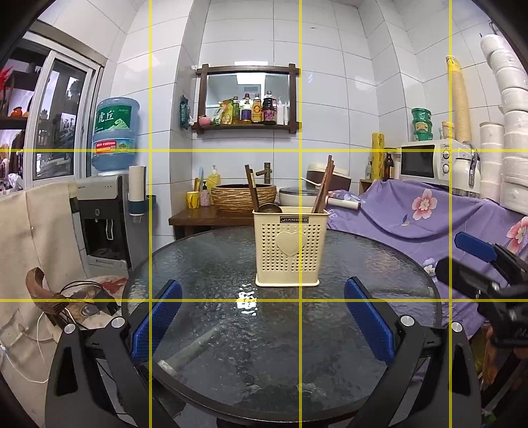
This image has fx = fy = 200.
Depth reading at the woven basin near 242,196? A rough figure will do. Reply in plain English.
1024mm from the camera.
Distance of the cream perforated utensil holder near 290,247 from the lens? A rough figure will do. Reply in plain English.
Around 380mm.
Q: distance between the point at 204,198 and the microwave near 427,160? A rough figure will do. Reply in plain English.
I get 1398mm.
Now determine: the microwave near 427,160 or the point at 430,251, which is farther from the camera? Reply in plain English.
Farther: the microwave near 427,160
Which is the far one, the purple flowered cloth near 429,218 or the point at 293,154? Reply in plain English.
The point at 293,154 is further.
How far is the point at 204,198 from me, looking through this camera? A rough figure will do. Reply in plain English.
It's roughly 1299mm from the lens.
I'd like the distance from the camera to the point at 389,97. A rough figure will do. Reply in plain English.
1133mm.
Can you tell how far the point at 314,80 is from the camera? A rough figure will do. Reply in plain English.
1262mm or so.
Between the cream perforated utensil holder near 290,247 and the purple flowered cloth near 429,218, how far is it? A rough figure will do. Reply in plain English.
Roughly 778mm in a straight line.
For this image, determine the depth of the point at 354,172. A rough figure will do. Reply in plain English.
Roughly 1451mm from the viewpoint.
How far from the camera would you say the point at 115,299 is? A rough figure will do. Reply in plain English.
It's roughly 439mm from the lens.
